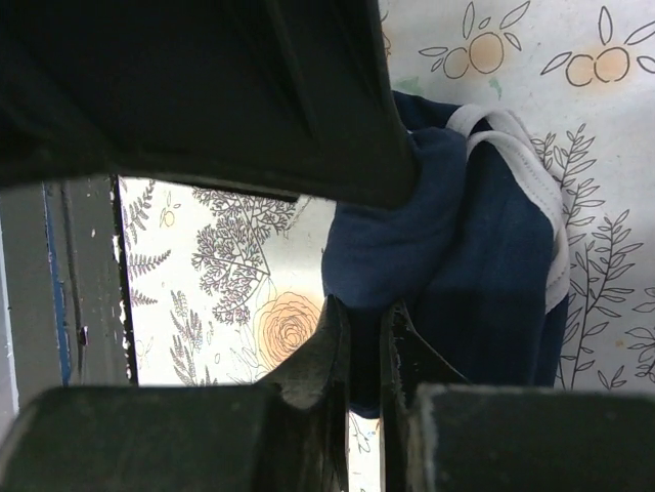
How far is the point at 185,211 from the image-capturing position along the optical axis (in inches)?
8.56

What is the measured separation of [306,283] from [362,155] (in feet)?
0.279

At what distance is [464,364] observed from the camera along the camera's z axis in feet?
0.428

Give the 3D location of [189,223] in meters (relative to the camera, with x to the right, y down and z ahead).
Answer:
(-0.065, -0.010, 0.217)

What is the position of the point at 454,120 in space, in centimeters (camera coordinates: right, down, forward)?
(4.0, -3.9, 13.6)

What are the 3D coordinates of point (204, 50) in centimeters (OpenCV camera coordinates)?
(-2.0, -3.3, 7.6)

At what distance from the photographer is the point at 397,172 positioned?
114mm

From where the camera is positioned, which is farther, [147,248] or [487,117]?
[147,248]

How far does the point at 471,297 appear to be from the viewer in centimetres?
13.1

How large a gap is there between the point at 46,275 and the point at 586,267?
11.64 inches

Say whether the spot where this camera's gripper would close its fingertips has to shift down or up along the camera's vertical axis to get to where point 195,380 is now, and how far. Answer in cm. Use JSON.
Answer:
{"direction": "down", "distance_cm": 4.5}

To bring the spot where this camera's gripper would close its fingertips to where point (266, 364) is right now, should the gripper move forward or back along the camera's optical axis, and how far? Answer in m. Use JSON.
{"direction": "forward", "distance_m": 0.045}

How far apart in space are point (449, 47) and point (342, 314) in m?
0.094

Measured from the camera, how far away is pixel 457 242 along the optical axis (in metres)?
0.133

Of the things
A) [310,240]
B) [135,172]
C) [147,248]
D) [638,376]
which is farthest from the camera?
[147,248]

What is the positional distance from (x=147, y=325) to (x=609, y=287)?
0.212 m

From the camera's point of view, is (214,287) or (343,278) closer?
(343,278)

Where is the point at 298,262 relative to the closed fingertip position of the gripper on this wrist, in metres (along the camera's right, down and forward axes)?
(-0.025, -0.013, 0.033)

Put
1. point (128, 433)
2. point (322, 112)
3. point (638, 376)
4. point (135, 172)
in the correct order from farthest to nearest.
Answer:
point (638, 376) → point (322, 112) → point (135, 172) → point (128, 433)

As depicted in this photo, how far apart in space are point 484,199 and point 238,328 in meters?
0.123

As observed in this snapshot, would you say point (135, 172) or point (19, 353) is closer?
point (135, 172)

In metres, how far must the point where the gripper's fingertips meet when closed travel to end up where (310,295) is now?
0.037

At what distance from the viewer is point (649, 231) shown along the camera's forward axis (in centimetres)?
11.4

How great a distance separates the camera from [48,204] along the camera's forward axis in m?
0.282

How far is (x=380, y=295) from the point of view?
0.127 metres

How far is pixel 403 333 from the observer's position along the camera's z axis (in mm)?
105

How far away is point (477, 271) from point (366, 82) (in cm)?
6.5
